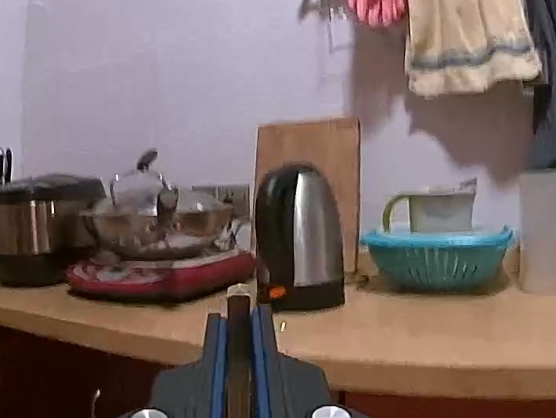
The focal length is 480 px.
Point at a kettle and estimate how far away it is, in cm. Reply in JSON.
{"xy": [295, 207], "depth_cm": 73.5}
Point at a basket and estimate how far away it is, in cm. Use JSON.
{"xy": [460, 260], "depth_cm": 73.6}
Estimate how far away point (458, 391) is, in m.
0.462
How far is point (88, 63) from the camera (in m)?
1.470
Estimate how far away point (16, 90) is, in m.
1.612
